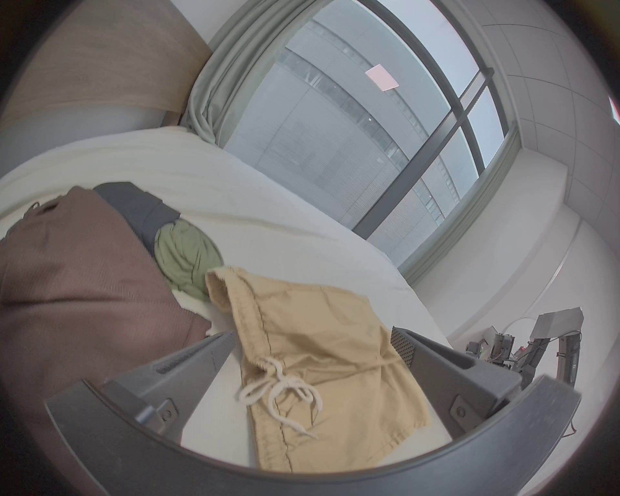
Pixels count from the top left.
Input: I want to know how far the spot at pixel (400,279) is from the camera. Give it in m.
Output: Approx. 1.160 m
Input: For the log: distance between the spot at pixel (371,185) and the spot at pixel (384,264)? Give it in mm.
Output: Approx. 683 mm
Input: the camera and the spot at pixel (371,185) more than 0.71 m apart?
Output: Yes
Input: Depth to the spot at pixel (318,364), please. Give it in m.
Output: Approx. 0.208 m
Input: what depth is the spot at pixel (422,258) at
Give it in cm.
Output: Approx. 162.4 cm
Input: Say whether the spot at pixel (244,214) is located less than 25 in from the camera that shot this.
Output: Yes
